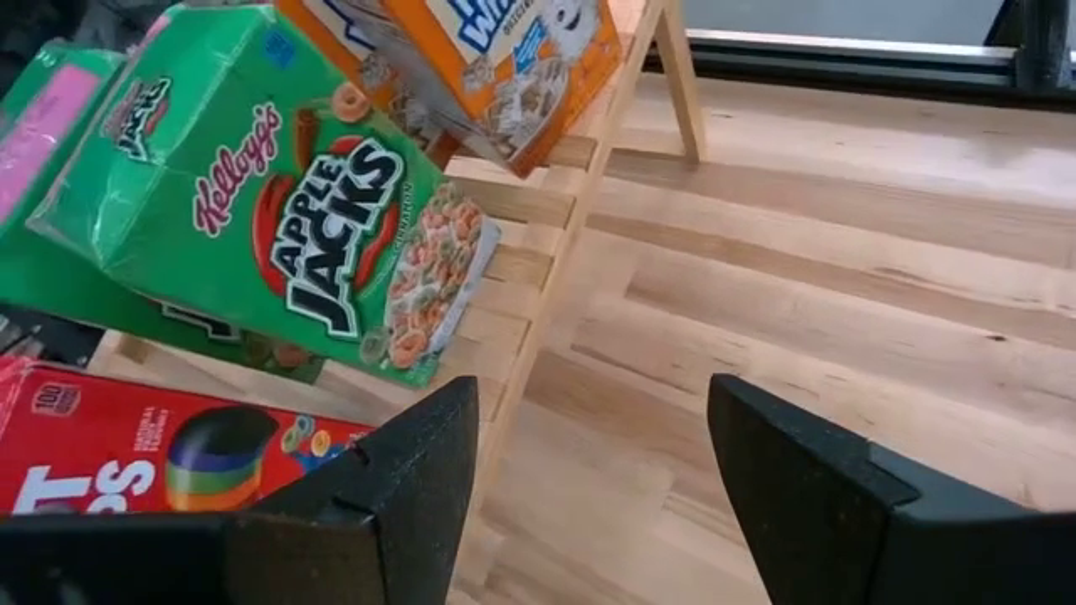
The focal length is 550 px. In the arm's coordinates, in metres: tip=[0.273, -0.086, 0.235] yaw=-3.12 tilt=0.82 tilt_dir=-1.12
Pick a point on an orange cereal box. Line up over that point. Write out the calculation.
Orange cereal box: pixel (506, 61)
Where the gripper would land: (736, 472)
Offset right in the image ≈ -0.038 m
Offset up in the image ≈ 0.124 m
Image right, in the arm's axes = (cos(yaw), sin(yaw)) = (cos(-3.12), sin(-3.12)) = (-1.000, -0.022)
Image up, in the arm's axes = (-sin(yaw), cos(yaw)) = (0.022, -1.000)
Move = offset right × image right + offset up × image up = -0.038 × (-1.000, -0.022) + 0.124 × (0.022, -1.000) = (0.041, -0.123) m
Goal = tip + move = (0.273, -0.086) + (0.041, -0.123) = (0.314, -0.209) m
Distance to move = √(0.041² + (-0.123)²) = 0.130 m
Lined up already (within 0.02 m)? 0.130 ≥ 0.02, so no
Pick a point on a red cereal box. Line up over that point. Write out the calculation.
Red cereal box: pixel (118, 446)
Where the gripper would land: (736, 472)
Offset right in the image ≈ -0.111 m
Offset up in the image ≈ -0.009 m (measured parallel to the ground, though from here the point appears above the landing spot)
Image right, in the arm's axes = (cos(yaw), sin(yaw)) = (cos(-3.12), sin(-3.12)) = (-1.000, -0.022)
Image up, in the arm's axes = (-sin(yaw), cos(yaw)) = (0.022, -1.000)
Move = offset right × image right + offset up × image up = -0.111 × (-1.000, -0.022) + (-0.009) × (0.022, -1.000) = (0.111, 0.011) m
Goal = tip + move = (0.273, -0.086) + (0.111, 0.011) = (0.384, -0.075) m
Distance to move = √(0.111² + 0.011²) = 0.112 m
Lined up already (within 0.02 m)? 0.112 ≥ 0.02, so no
